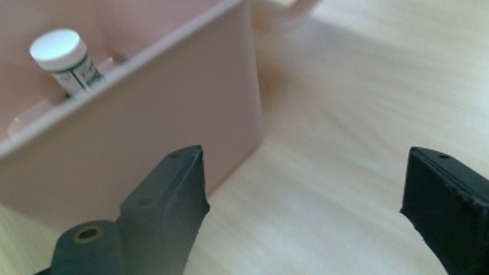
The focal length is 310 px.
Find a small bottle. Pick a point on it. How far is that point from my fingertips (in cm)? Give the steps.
Where the fingertips would meet: pixel (301, 170), depth ≈ 11.2 cm
Small bottle: pixel (58, 49), depth ≈ 25.6 cm
Forward = object depth − fingertip depth = 25.6 − 11.2 = 14.4 cm
Right of the fingertips ≈ -18.9 cm
Down from the fingertips ≈ -8.9 cm
Distance = √(forward² + right² + down²) = √(14.4² + (-18.9)² + (-8.9)²) = 25.4 cm
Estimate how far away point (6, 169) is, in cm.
10.4
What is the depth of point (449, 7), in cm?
34.3
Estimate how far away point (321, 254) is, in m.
0.20
